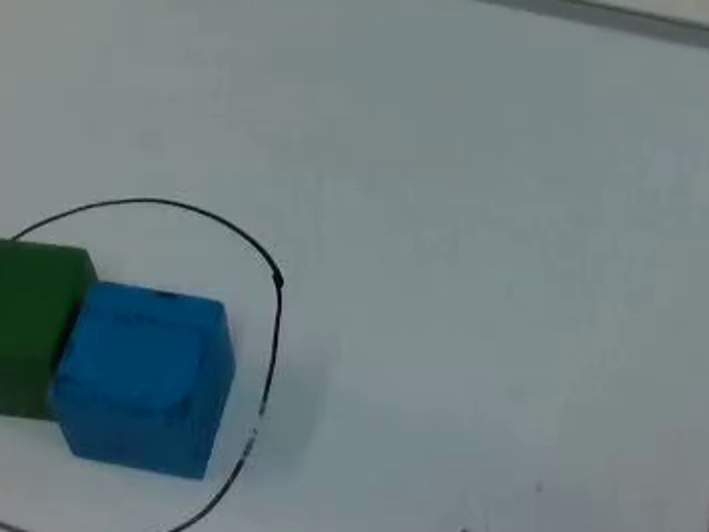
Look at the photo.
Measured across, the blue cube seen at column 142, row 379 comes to 2.5 in.
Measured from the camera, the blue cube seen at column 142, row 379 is 16.2 in away.
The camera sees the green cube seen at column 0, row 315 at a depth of 16.9 in.
